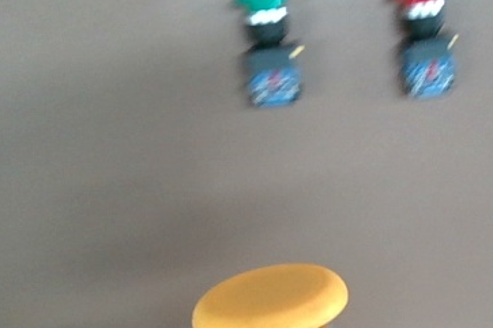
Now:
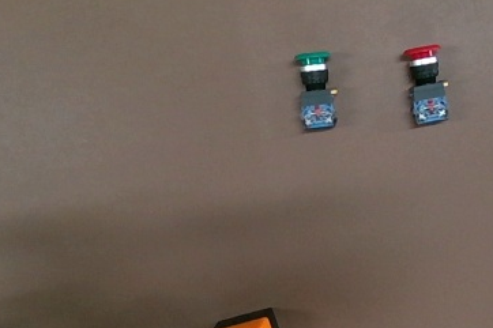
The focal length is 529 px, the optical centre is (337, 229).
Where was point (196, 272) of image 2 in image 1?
[114, 296]
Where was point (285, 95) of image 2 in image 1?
[224, 53]
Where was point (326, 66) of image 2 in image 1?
[284, 11]
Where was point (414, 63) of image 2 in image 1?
[409, 12]
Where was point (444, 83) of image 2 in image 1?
[450, 38]
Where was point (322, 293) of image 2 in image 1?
hidden
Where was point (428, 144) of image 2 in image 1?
[423, 120]
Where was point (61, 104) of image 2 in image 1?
out of view
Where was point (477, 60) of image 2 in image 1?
out of view
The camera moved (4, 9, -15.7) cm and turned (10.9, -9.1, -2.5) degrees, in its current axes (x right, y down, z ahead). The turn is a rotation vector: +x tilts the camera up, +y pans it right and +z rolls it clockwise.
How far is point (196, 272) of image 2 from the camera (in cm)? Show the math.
Match in image 1: (114, 296)
Lens distortion: small
With the camera's turn undone = (114, 296) rotated by (-10.9, 9.1, 2.5) degrees = (196, 388)
Parallax in y = 388 - 272 = 116 px
Pixels from centre = 388 - 229 = 159 px
Depth = (focal length * move down - pixels from centre * move ahead) / parallax = (529 * 9 - 159 * (-15.7)) / 116 = (4761 - (-2496.3)) / 116 = 7257.3 / 116 = 62.6 cm
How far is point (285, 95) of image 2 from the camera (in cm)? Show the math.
Match in image 1: (224, 53)
Lens distortion: small
With the camera's turn undone = (224, 53) rotated by (-10.9, 9.1, 2.5) degrees = (318, 159)
Parallax in y = 159 - 95 = 64 px
Pixels from centre = 159 - 229 = -70 px
Depth = (focal length * move down - pixels from centre * move ahead) / parallax = (529 * 9 - (-70) * (-15.7)) / 64 = (4761 - 1099) / 64 = 3662 / 64 = 57.2 cm
